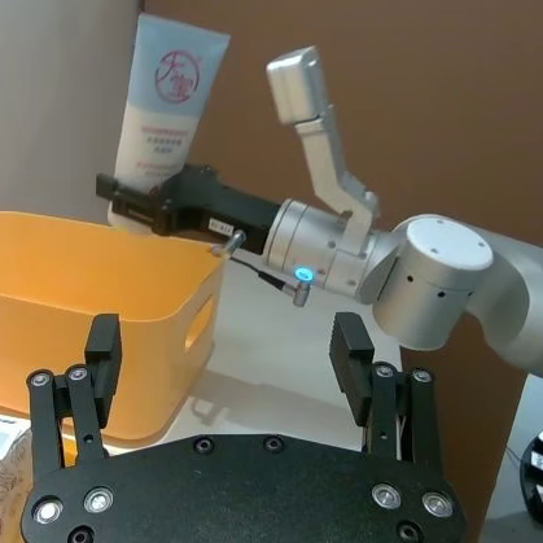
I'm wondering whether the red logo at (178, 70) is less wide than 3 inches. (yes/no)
Yes.
